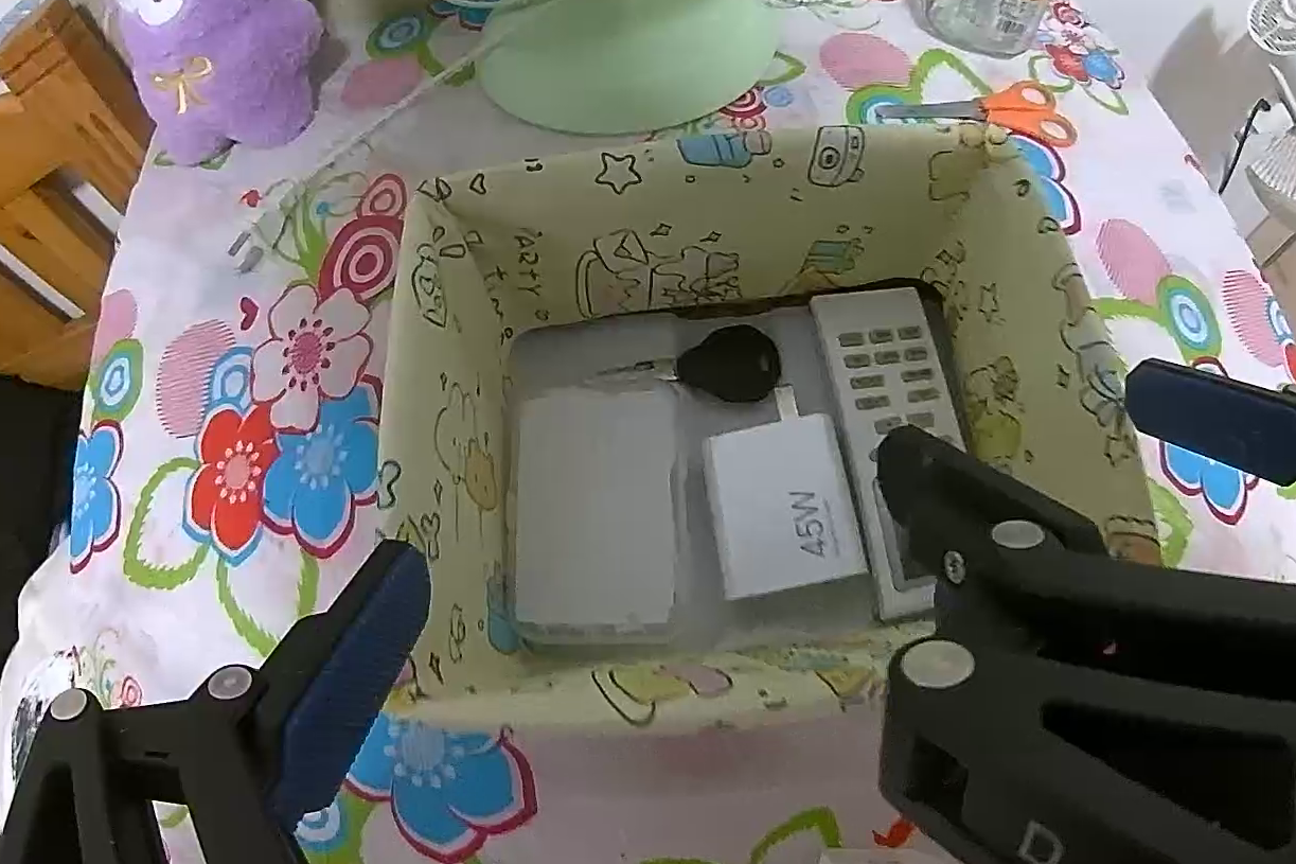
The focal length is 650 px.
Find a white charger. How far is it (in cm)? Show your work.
Position in the image: (785, 527)
Edge pixels: (764, 425), (797, 587)
Size in the image = sqrt((797 - 764)**2 + (587 - 425)**2) = 165 px
Actual size ~ 5.4 cm
Distance from the camera = focal length * actual size / size in the image = 650 * 5.4 / 165 = 21.3 cm
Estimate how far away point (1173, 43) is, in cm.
52.0
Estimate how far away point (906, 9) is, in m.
0.362
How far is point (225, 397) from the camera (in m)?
0.258
